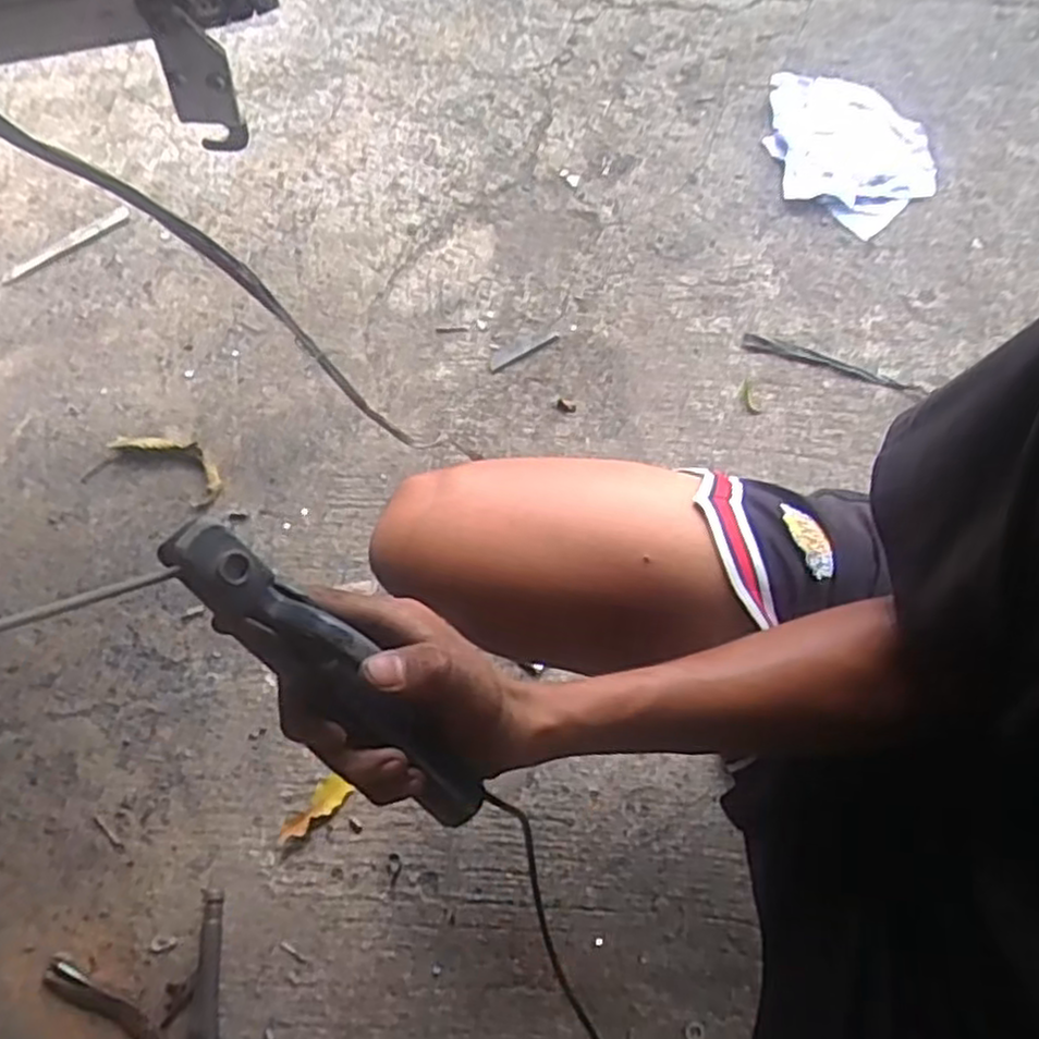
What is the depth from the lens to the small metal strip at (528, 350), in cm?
95.6
